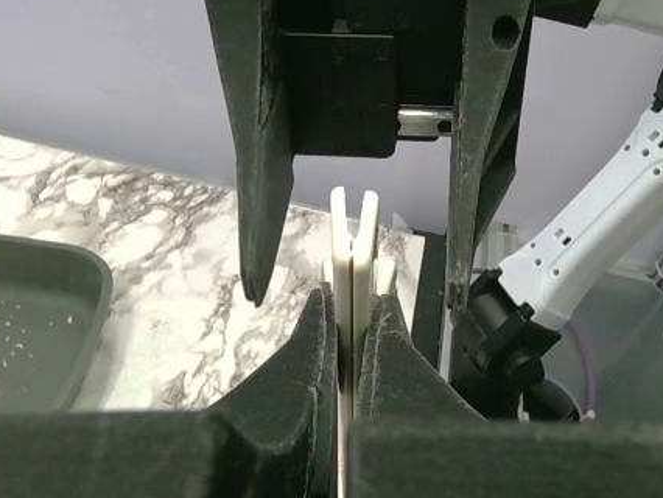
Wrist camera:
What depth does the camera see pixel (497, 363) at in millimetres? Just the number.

507

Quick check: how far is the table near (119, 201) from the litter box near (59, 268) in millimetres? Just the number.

173

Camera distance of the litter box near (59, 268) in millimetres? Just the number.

624

